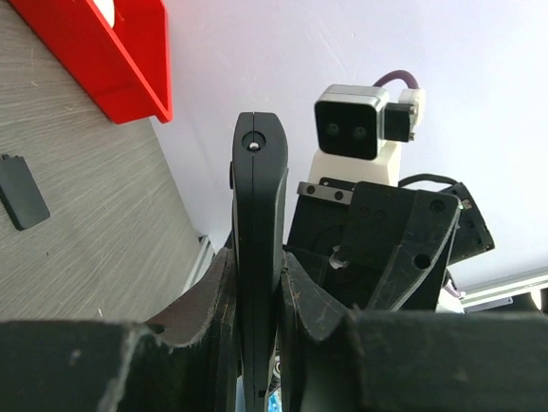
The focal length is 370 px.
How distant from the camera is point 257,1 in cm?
63.7

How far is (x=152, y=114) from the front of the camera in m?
0.480

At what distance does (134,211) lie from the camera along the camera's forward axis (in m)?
0.491

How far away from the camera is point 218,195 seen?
0.754m

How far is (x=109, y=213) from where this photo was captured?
0.427 metres

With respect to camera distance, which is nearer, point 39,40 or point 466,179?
point 39,40

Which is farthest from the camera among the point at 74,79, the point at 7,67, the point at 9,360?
the point at 74,79

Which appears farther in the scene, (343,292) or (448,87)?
(448,87)

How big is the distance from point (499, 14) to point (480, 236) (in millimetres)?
566

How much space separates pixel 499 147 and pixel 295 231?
636mm

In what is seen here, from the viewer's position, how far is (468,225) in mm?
261

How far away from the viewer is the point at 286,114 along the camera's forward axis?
70.1 cm

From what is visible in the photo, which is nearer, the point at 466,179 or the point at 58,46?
the point at 58,46

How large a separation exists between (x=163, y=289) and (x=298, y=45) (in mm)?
469

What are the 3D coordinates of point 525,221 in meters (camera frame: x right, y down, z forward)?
(0.522, 0.032, 0.774)

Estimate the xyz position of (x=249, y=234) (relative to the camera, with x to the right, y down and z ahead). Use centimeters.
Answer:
(-0.6, 0.7, 9.1)

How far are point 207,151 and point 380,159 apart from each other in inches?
20.64

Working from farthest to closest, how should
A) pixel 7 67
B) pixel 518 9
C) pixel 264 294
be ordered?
pixel 518 9, pixel 7 67, pixel 264 294

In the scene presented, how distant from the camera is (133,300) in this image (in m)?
0.424

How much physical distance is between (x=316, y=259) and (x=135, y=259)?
0.981 feet

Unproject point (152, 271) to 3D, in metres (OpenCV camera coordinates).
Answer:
(-0.162, 0.088, 0.490)

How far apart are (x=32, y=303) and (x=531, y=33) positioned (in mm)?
820

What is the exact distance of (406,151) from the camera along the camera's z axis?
724 millimetres
